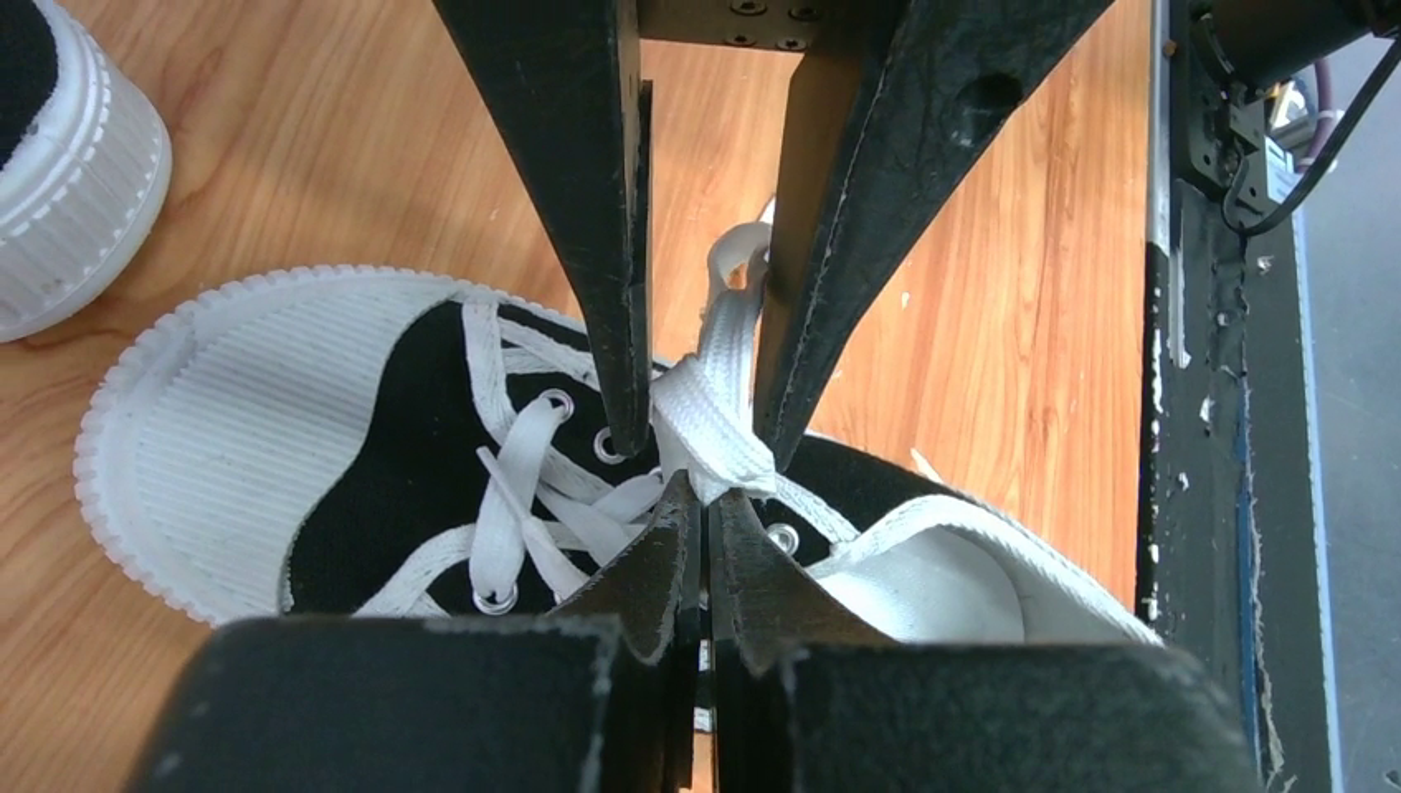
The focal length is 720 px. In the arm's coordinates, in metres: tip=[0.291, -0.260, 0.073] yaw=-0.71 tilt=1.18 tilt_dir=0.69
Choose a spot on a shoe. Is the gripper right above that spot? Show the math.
Shoe: at (85, 141)
Spot straight below the gripper: (620, 515)
Gap right in the picture ≈ -0.121 m
Gap up in the picture ≈ 0.059 m
Picture right, in the arm's axes = (cos(yaw), sin(yaw)) = (cos(-0.71), sin(-0.71)) = (0.758, -0.652)
Picture up, in the arm's axes = (-sin(yaw), cos(yaw)) = (0.652, 0.758)
Move = gap right * picture right + gap up * picture up = -0.121 * (0.758, -0.652) + 0.059 * (0.652, 0.758) = (-0.053, 0.124) m
Target = tip + move = (0.291, -0.260) + (-0.053, 0.124) = (0.238, -0.136) m
Length of the move = sqrt((-0.053)^2 + 0.124^2) = 0.135 m
Lined up (within 0.02 m)? 0.135 >= 0.02, so no
